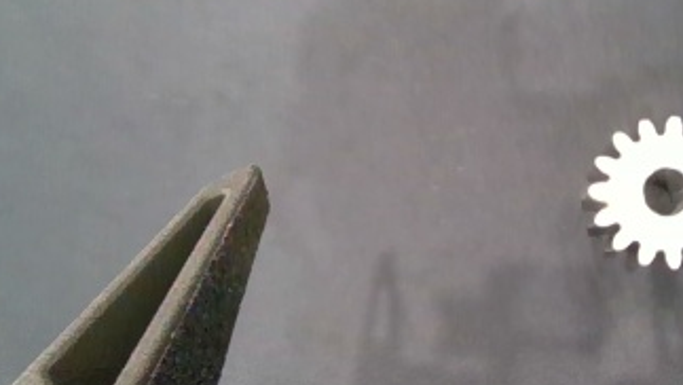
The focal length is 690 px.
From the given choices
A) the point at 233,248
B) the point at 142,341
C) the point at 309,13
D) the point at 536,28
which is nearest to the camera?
the point at 142,341

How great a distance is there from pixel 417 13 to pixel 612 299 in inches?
5.23

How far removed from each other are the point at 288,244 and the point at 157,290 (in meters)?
0.173

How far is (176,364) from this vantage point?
9.1 cm

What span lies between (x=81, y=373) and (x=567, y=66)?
0.700 feet

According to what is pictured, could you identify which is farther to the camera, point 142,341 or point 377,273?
point 377,273

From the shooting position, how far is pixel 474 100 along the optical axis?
261mm

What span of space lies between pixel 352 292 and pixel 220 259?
164 millimetres

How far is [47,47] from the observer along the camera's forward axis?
0.305 meters

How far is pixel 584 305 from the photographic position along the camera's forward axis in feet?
0.800

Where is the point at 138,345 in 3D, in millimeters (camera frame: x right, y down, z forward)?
(-24, 19, 88)

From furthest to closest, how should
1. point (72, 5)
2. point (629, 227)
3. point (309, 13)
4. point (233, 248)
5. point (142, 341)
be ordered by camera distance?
point (72, 5) > point (309, 13) > point (629, 227) > point (233, 248) > point (142, 341)

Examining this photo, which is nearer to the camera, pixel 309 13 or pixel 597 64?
pixel 597 64

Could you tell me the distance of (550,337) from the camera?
0.246 metres

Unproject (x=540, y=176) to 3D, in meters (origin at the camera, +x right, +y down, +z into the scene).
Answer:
(0.075, -0.006, 0.252)

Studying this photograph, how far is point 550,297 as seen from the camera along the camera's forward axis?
0.247 m

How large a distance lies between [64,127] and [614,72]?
0.219 m

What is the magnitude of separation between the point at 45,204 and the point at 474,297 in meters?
0.176

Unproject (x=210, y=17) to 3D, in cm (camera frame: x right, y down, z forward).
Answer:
(-5.0, -6.9, 28.9)

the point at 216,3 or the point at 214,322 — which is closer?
the point at 214,322

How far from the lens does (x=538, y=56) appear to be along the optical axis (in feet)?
0.840

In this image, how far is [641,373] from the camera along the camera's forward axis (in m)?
0.236

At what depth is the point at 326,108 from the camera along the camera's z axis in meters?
0.275
